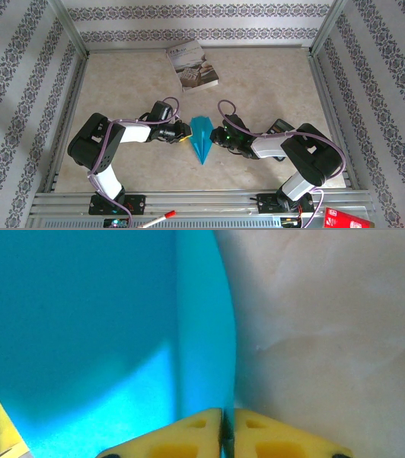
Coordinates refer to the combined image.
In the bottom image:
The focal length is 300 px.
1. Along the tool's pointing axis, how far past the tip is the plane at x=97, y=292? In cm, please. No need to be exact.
3 centimetres
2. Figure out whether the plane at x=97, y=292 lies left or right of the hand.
left
